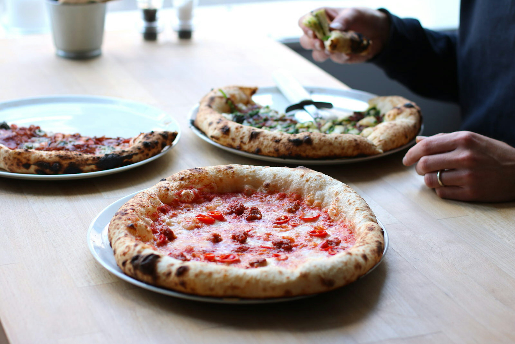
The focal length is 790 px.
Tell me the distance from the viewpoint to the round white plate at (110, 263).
786 mm
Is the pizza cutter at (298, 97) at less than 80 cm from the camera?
no
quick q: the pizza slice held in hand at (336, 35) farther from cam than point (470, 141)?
yes
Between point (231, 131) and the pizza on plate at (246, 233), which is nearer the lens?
the pizza on plate at (246, 233)
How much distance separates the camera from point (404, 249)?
856 mm
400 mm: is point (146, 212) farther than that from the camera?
yes
